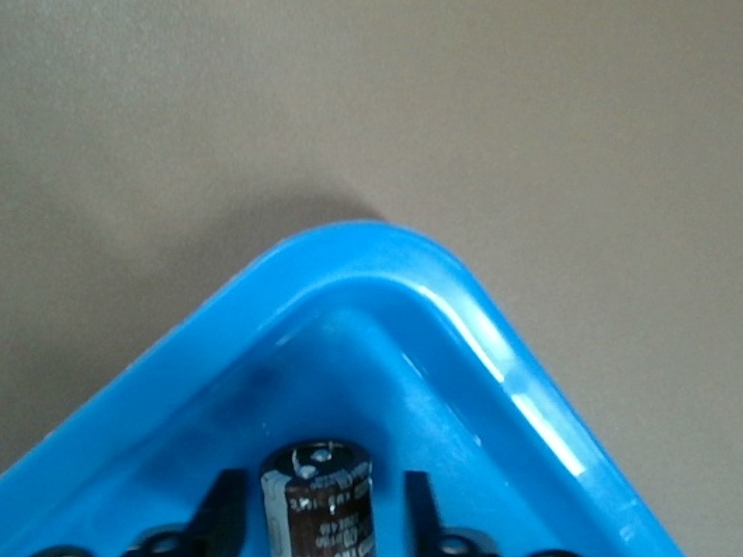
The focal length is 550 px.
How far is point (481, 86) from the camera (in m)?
0.15
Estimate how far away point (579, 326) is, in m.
0.17
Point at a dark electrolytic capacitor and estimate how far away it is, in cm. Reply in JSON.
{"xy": [322, 538], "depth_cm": 13.4}
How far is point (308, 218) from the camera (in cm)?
15.0
